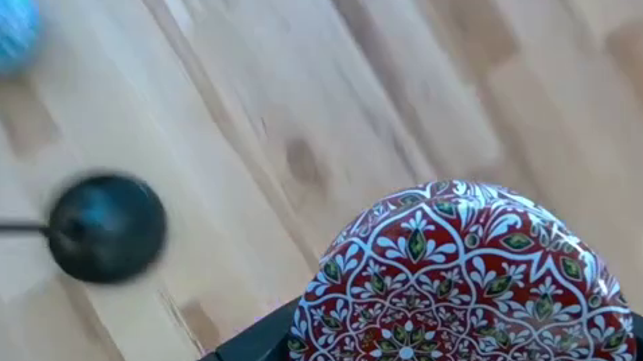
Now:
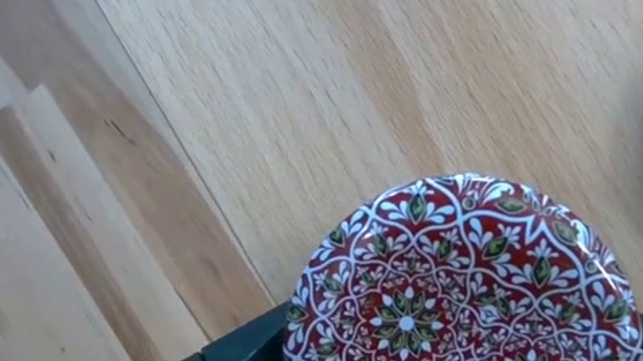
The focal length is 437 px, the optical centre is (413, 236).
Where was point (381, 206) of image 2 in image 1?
moved
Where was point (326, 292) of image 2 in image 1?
moved
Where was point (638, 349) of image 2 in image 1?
on the gripper
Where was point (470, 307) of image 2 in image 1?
moved
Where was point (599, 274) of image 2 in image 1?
moved
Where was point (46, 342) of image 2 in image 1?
[270, 19]
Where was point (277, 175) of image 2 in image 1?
out of view
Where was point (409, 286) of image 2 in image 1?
moved
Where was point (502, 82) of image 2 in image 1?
out of view
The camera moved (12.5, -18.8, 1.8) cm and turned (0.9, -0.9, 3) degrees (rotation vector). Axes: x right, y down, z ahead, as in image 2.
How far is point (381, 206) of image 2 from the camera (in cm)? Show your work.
Same point in image 1: it moved, so can't triangulate
Depth by eye ≈ 7.4 cm
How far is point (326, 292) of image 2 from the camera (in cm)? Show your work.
Same point in image 1: it moved, so can't triangulate
Depth by eye ≈ 7.5 cm
